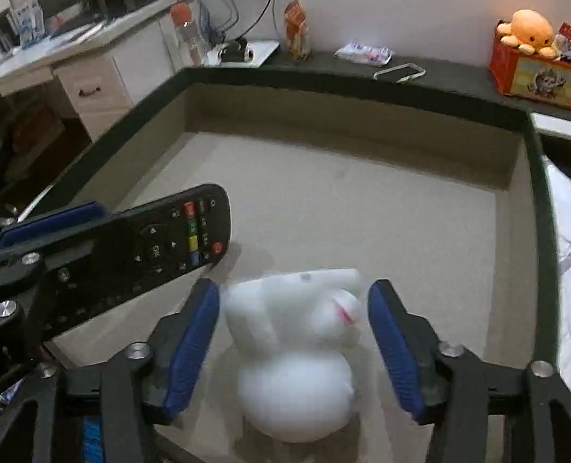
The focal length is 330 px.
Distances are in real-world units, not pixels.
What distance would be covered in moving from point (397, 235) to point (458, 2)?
107.1 cm

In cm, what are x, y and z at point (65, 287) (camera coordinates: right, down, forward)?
(-7.6, 2.1, 9.6)

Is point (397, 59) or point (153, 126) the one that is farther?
point (397, 59)

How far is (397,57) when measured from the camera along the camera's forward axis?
0.99 m

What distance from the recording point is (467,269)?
6.41 inches

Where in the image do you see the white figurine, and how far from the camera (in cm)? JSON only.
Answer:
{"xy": [295, 378], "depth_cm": 10.1}

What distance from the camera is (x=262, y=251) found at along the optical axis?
192 mm

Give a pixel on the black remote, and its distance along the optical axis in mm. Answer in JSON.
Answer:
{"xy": [168, 236], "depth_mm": 138}

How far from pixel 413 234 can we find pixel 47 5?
1796 mm

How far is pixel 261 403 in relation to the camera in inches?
3.98

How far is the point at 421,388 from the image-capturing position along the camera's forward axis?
6.6cm

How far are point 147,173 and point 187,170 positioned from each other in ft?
0.12

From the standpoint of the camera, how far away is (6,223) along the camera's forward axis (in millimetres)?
111

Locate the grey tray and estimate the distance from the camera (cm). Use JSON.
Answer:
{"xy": [351, 206], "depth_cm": 20.3}

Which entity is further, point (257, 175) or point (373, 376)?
point (257, 175)

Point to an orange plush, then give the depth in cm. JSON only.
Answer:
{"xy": [531, 32], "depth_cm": 61.0}

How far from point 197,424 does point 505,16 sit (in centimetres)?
126.3

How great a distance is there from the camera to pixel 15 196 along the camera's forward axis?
1540mm

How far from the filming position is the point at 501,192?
18.7 cm

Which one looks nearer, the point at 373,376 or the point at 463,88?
the point at 373,376

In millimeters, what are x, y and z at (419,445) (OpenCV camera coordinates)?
(57, 94, 113)
